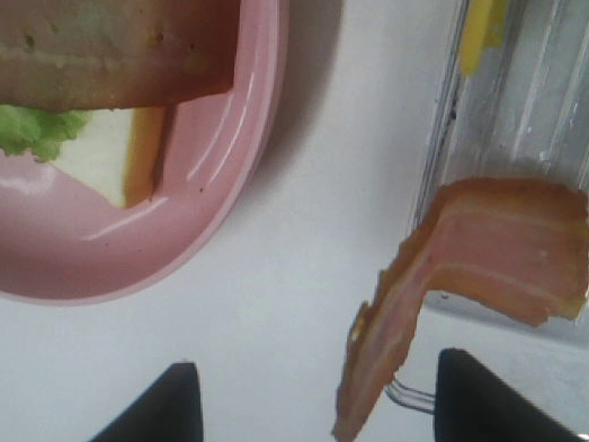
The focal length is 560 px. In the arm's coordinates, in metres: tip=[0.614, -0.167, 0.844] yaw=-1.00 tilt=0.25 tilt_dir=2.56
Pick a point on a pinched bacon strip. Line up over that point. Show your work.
Pinched bacon strip: pixel (503, 242)
Spot straight below the gripper: (362, 218)
Gap right in the image ≈ 0.048 m
Gap up in the image ≈ 0.002 m
Image right, in the arm's axes = (cos(yaw), sin(yaw)) = (cos(-1.00), sin(-1.00)) = (0.540, -0.841)
Image up, in the arm's axes = (-sin(yaw), cos(yaw)) = (0.841, 0.540)
Move = gap right · image right + gap up · image up = 0.048 · (0.540, -0.841) + 0.002 · (0.841, 0.540) = (0.028, -0.039) m
Goal = tip + move = (0.614, -0.167) + (0.028, -0.039) = (0.642, -0.206) m
Length of the move = √(0.028² + (-0.039)²) = 0.048 m
Lined up before the move (within 0.02 m)? 0.048 ≥ 0.02, so no
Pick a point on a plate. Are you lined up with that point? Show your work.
Plate: pixel (33, 237)
Spot straight below the gripper: (362, 218)
Gap right in the image ≈ -0.134 m
Gap up in the image ≈ -0.021 m
Image right, in the arm's axes = (cos(yaw), sin(yaw)) = (cos(-1.00), sin(-1.00)) = (0.540, -0.841)
Image up, in the arm's axes = (-sin(yaw), cos(yaw)) = (0.841, 0.540)
Move = gap right · image right + gap up · image up = -0.134 · (0.540, -0.841) + (-0.021) · (0.841, 0.540) = (-0.090, 0.101) m
Goal = tip + move = (0.614, -0.167) + (-0.090, 0.101) = (0.524, -0.066) m
Length of the move = √((-0.090)² + 0.101²) = 0.135 m
Lined up (within 0.02 m)? 0.135 ≥ 0.02, so no
